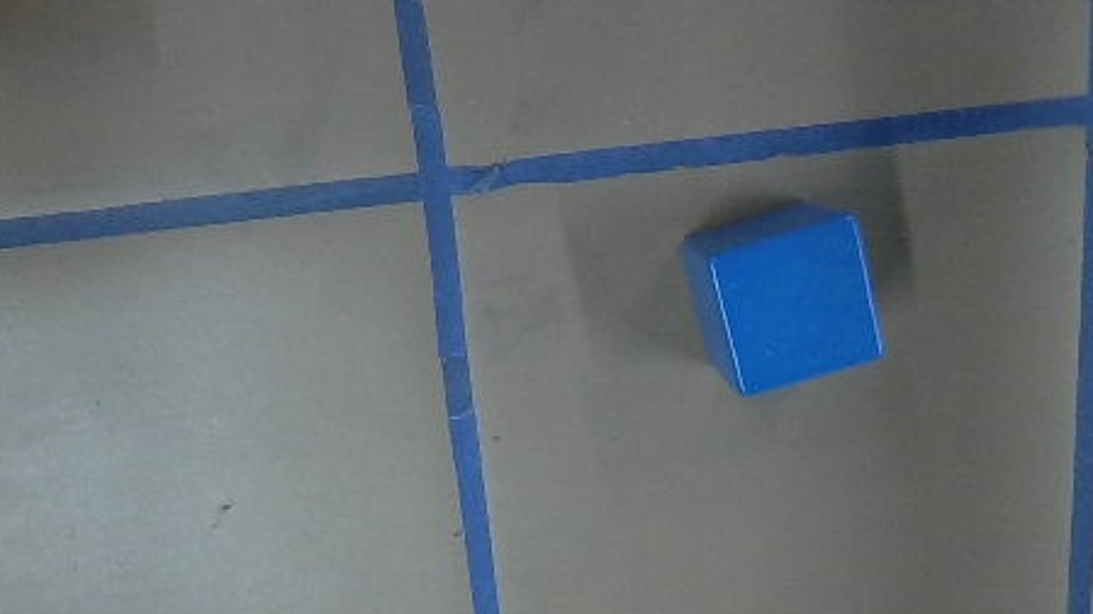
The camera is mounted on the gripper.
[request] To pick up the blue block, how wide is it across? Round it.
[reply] 0.06 m
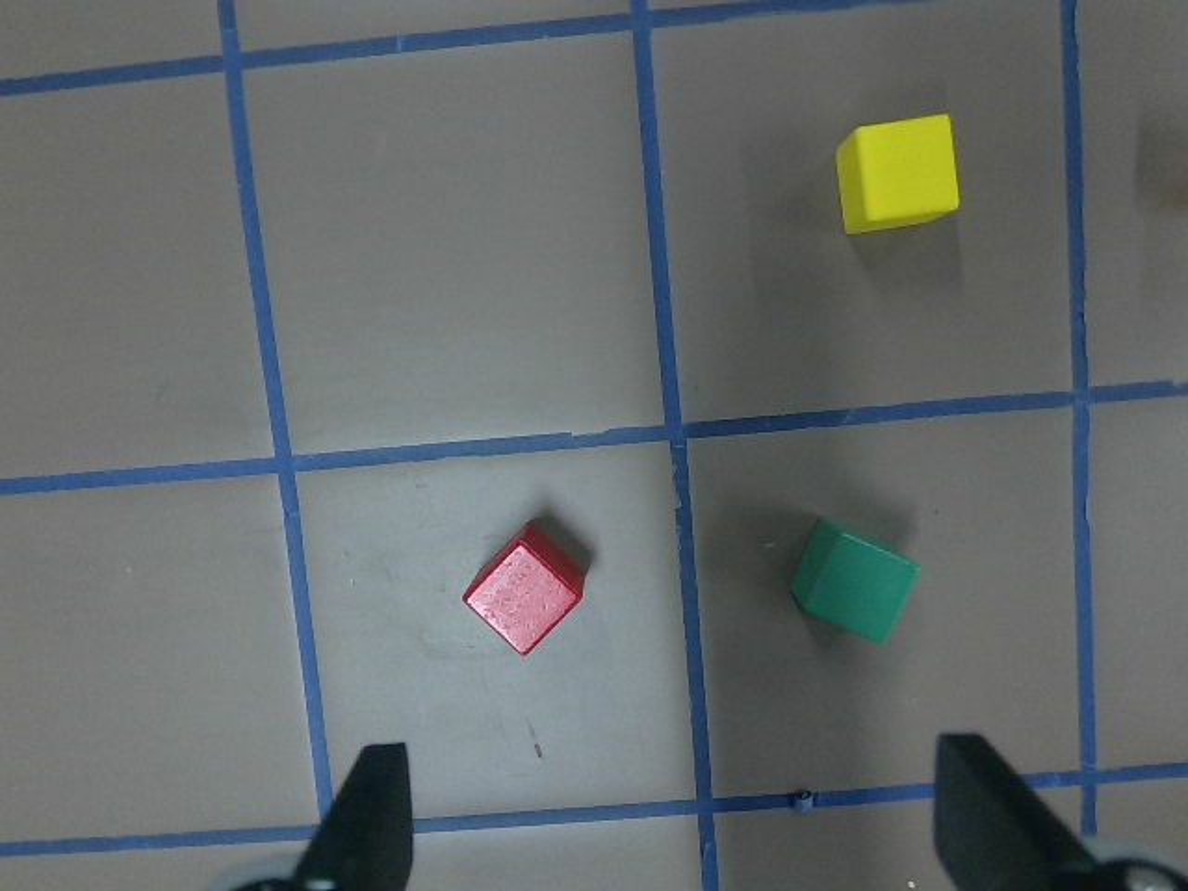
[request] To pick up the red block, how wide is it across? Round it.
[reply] 0.06 m
